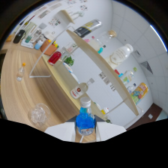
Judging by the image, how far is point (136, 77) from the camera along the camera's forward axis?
66.99 inches

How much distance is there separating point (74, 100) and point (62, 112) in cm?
17.7

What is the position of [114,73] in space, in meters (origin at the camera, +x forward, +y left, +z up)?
(0.182, -0.092, 0.032)

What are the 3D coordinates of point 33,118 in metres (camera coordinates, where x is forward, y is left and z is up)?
(0.152, 0.180, -0.123)

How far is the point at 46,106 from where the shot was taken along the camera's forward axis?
0.201 metres

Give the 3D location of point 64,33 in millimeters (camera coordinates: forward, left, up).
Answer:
(894, 372, 955)

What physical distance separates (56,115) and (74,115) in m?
0.155

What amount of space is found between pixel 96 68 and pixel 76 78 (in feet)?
4.734

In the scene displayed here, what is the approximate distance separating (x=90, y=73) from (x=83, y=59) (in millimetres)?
509

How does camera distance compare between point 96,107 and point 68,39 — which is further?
point 68,39

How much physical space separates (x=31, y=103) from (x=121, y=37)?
100.76 inches

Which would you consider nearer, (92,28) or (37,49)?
(92,28)

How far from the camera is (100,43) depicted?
0.677 ft

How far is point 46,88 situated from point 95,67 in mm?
1824

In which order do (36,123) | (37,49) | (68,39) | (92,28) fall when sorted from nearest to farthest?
(36,123) < (92,28) < (37,49) < (68,39)

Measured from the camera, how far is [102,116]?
350 millimetres

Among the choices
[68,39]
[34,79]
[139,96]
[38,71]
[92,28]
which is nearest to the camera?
[139,96]

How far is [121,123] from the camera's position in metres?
1.937

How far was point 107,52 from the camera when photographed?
186.5 cm

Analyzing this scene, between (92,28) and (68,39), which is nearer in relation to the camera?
(92,28)

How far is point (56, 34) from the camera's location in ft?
2.680

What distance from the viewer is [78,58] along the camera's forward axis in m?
2.098

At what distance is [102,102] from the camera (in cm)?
204.9
